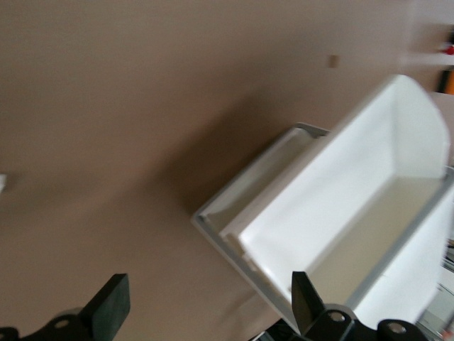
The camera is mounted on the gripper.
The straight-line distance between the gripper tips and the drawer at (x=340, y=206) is 29.5cm.
